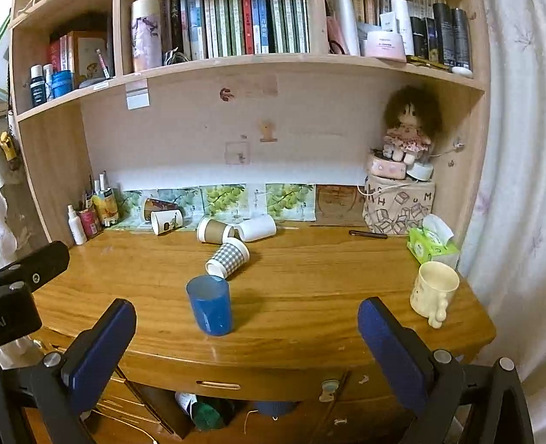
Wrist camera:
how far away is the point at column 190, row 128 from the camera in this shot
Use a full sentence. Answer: The point at column 190, row 128 appears at a camera distance of 74.3 centimetres.
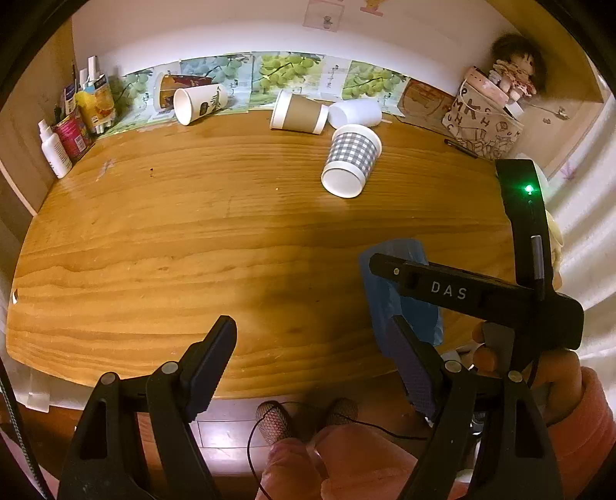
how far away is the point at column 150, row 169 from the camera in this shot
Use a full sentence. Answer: The point at column 150, row 169 appears at a camera distance of 27.4 centimetres.
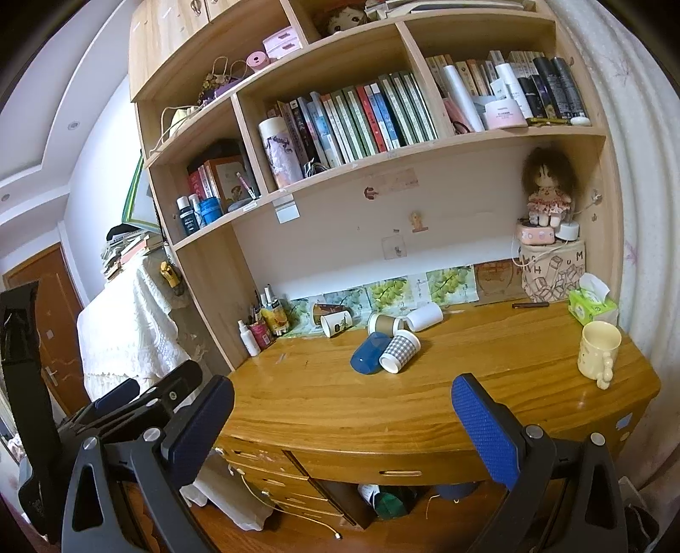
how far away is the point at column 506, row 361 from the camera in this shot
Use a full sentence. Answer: The point at column 506, row 361 appears at a camera distance of 47.2 centimetres.
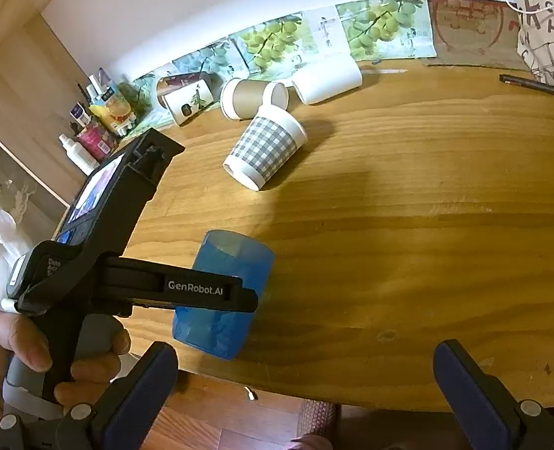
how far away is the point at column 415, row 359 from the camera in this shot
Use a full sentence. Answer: The point at column 415, row 359 appears at a camera distance of 19.9 centimetres.
